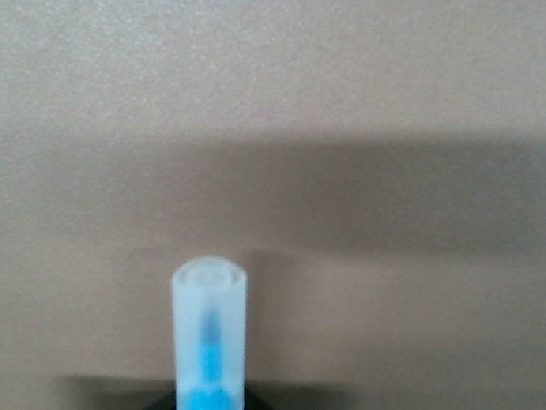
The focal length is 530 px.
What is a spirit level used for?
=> Checking if a surface is level
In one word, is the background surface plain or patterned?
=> Plain
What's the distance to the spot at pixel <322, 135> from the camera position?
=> around 13.4 cm
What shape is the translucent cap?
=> It is a narrow cylinder with a rounded end.
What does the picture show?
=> A blurry close-up shows a translucent, capped pen-like object with bright blue inside, in front of a plain brownish-grey surface with soft shadows.
